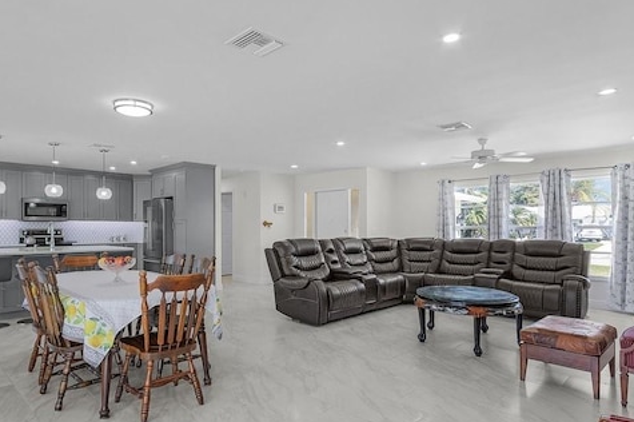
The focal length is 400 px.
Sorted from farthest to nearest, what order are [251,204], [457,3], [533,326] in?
[251,204], [533,326], [457,3]

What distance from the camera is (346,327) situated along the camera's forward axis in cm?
507

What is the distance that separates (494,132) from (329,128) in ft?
6.92

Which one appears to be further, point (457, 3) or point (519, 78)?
point (519, 78)

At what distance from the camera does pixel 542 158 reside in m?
6.96

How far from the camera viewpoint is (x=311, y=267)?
5.93 meters

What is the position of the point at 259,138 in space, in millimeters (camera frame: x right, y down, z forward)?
(-765, -961, 5278)

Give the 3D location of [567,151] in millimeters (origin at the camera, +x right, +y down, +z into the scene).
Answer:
(4003, -950, 6521)

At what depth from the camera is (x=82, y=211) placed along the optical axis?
8.16 m

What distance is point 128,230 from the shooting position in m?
9.08

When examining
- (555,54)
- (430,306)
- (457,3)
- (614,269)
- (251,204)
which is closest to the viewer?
(457,3)

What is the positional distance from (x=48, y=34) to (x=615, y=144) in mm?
6999

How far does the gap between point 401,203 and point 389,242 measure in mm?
1875

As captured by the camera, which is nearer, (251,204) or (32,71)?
(32,71)

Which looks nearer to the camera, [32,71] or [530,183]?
[32,71]

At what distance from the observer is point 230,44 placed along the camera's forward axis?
2.53m

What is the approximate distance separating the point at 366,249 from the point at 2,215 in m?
6.68

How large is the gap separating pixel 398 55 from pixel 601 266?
6052mm

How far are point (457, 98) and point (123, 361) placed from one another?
11.8ft

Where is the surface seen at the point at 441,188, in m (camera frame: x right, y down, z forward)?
(2.48, -0.44, 8.12)

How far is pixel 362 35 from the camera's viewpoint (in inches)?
96.3

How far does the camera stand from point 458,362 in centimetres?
380

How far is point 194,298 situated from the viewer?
2.82 meters
